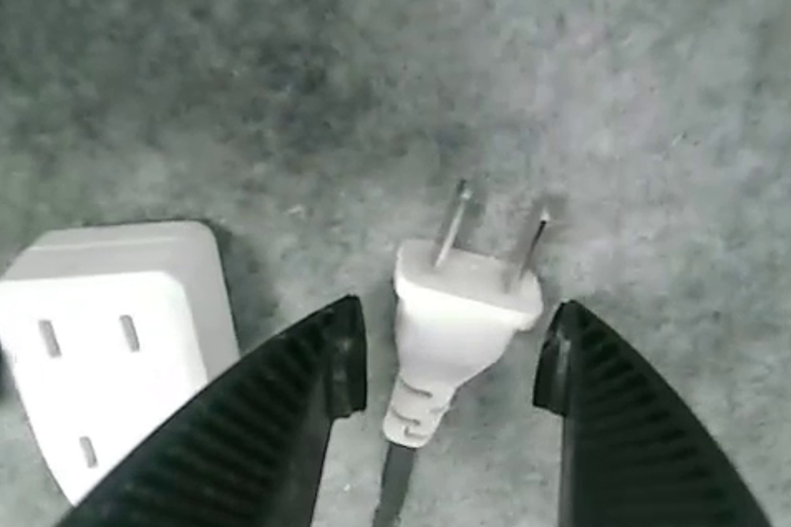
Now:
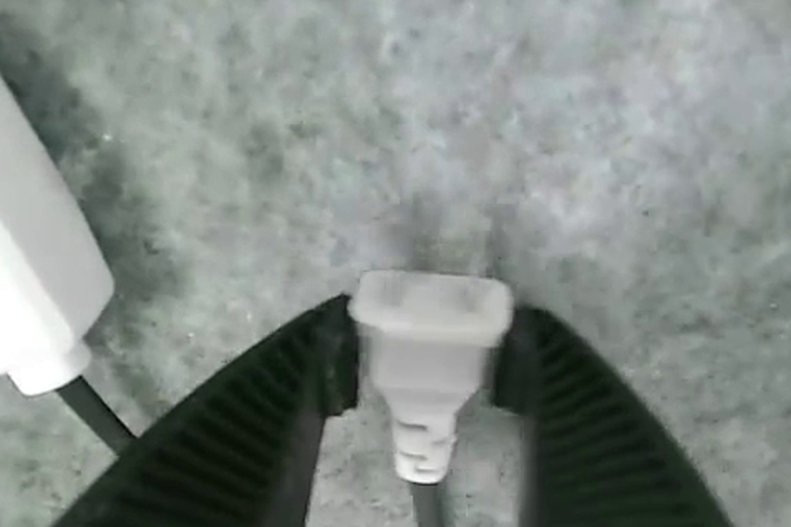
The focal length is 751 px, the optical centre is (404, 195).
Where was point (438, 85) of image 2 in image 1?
hidden
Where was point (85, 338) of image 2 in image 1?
hidden
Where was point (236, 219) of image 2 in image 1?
hidden
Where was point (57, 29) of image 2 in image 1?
[284, 243]
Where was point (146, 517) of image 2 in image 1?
on the gripper
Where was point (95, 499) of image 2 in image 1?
on the gripper
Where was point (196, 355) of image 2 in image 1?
hidden
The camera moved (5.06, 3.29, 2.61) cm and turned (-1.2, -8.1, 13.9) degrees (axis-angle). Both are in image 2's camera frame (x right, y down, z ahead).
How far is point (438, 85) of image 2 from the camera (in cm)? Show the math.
Same point in image 1: hidden, so can't triangulate
Depth by eye ≈ 11.5 cm
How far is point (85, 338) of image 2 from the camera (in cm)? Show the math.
Same point in image 1: hidden, so can't triangulate
Depth by eye ≈ 13.4 cm
